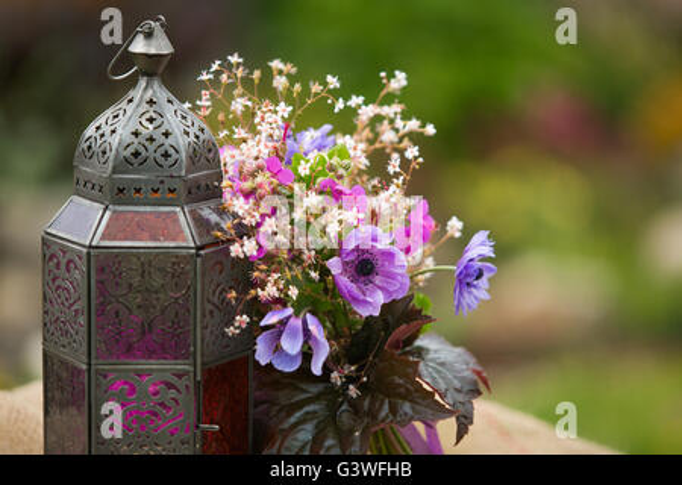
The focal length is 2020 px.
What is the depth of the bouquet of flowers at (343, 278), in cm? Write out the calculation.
Edge pixels: (328, 75), (386, 455)
Physical size ≈ 24.8 cm
Size in pixels = sqrt((386 - 328)^2 + (455 - 75)^2) = 384 px
Distance = focal length * physical size / size in pixels = 2020 * 24.8 / 384 = 130.5 cm
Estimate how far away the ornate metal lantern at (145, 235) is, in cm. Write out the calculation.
Edge pixels: (142, 21), (150, 454)
Physical size ≈ 27.0 cm
Size in pixels = sqrt((150 - 142)^2 + (454 - 21)^2) = 433 px
Distance = focal length * physical size / size in pixels = 2020 * 27.0 / 433 = 126.0 cm
